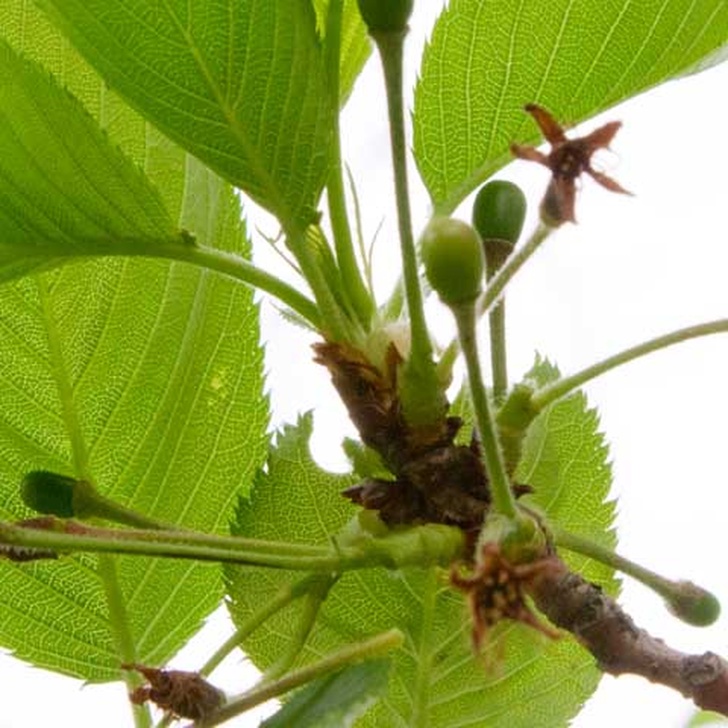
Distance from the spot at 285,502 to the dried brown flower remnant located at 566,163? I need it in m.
Somewhere around 0.069 m.
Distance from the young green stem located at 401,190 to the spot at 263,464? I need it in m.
Somewhere around 0.063 m.
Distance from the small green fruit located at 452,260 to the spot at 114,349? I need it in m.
Somewhere around 0.086 m.
